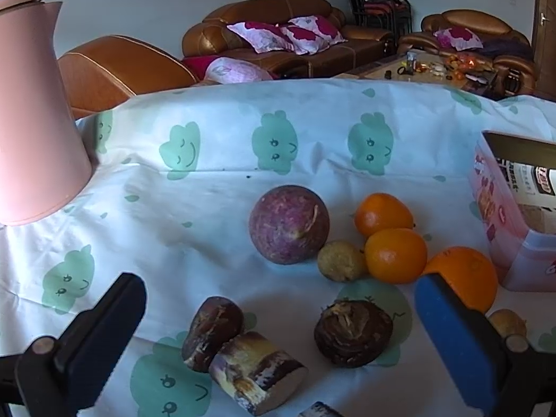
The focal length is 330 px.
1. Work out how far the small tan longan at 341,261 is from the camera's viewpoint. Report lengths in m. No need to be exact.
0.18
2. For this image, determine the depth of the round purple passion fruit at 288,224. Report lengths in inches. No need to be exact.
7
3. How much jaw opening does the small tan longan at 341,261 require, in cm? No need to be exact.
3
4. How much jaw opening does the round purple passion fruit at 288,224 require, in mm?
49
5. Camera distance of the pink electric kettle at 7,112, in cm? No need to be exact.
21
